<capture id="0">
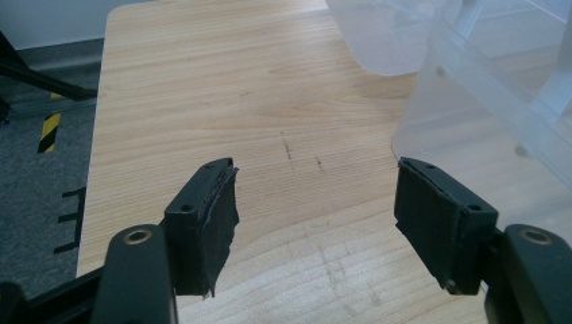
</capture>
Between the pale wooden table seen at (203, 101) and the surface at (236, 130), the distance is 4.8 centimeters.
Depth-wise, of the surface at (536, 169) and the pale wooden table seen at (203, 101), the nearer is the surface at (536, 169).
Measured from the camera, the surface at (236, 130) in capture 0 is 24.7 centimeters away.
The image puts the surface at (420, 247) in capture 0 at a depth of 9.0 centimeters.
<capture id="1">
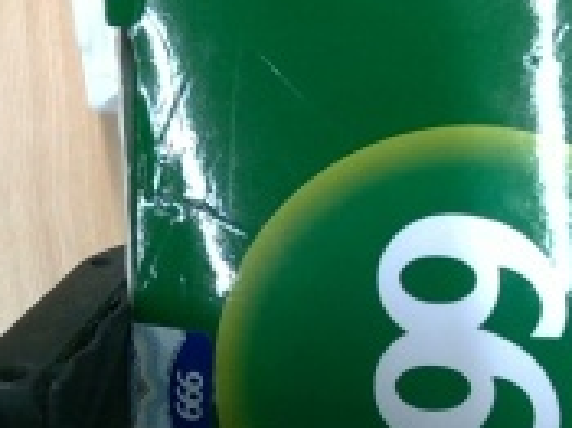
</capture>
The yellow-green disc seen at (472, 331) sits 7.4 centimeters from the camera.
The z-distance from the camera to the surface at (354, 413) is 7.7 centimeters.
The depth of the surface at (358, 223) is 7.5 centimeters.
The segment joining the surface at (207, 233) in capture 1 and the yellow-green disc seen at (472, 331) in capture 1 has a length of 3.0 centimeters.
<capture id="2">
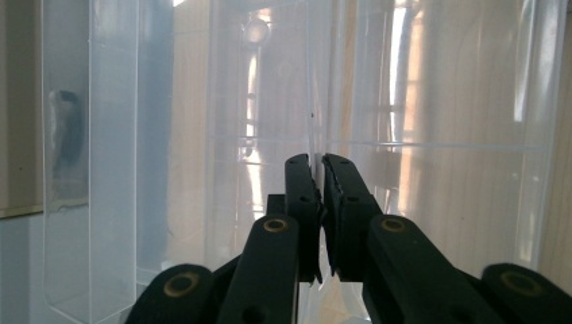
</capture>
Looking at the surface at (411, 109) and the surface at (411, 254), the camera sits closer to the surface at (411, 254).
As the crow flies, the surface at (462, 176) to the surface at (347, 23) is 17.2 centimeters.
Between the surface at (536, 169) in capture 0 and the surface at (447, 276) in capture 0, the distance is 9.0 centimeters.
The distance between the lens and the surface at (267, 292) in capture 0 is 17.2 centimeters.
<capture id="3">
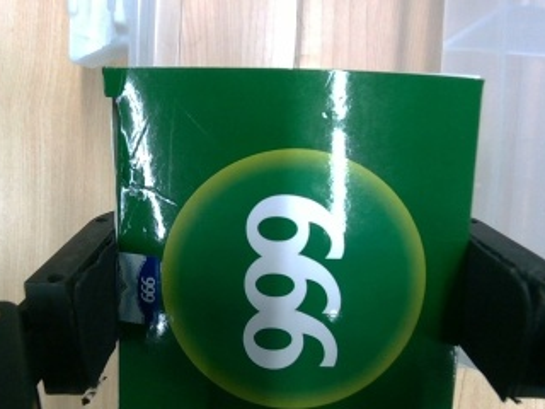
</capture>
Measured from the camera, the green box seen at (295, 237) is 7.6 centimeters away.
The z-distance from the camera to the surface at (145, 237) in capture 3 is 7.7 centimeters.
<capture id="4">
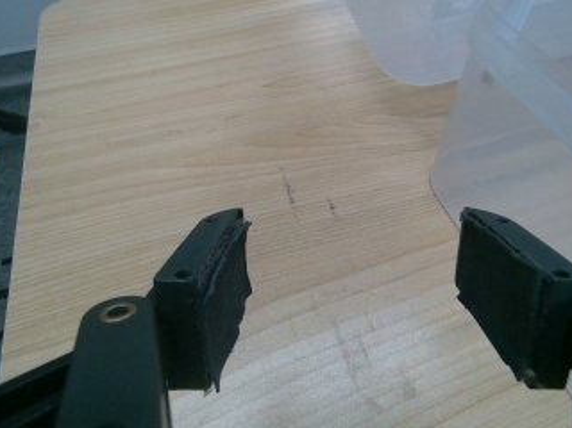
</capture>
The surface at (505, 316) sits 7.9 centimeters from the camera.
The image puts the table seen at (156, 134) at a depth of 26.2 centimeters.
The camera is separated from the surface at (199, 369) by 7.3 centimeters.
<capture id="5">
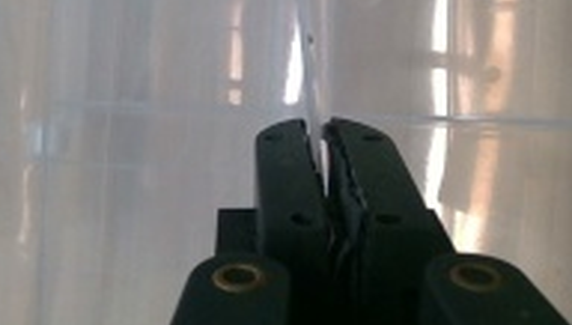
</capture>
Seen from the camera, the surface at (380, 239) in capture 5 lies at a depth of 8.1 centimeters.
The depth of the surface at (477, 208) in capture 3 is 26.5 centimeters.
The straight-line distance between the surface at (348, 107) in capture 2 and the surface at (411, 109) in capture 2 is 5.7 centimeters.
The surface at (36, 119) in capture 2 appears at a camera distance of 102.2 centimeters.
